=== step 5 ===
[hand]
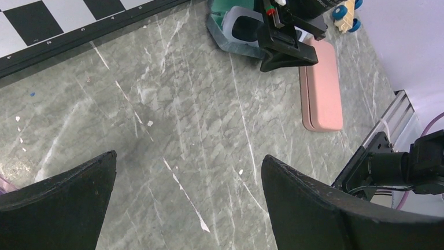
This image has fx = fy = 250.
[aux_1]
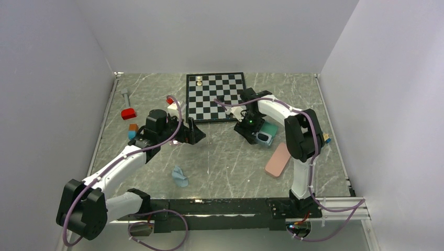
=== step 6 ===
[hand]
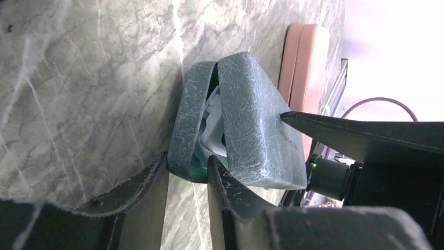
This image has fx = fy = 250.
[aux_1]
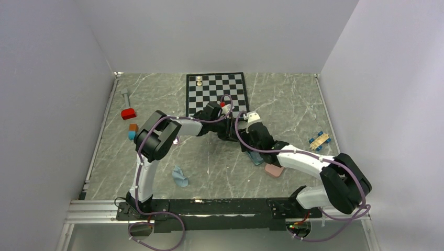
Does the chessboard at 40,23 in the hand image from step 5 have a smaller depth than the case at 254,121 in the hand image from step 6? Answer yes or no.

No

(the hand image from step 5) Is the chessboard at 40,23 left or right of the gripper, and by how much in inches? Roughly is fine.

left: 6

